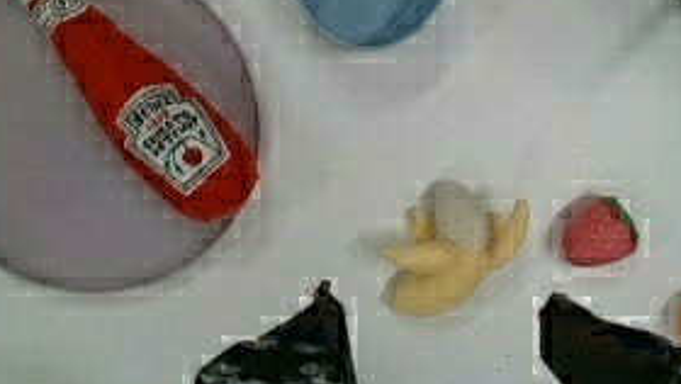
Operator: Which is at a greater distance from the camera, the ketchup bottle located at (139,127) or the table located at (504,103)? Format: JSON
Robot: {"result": "table"}
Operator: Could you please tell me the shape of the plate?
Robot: Round.
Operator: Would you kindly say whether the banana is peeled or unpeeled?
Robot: The banana is partly peeled, with its pale inside showing.
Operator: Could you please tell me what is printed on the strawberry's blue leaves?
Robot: The leaves are green, with no visible print.
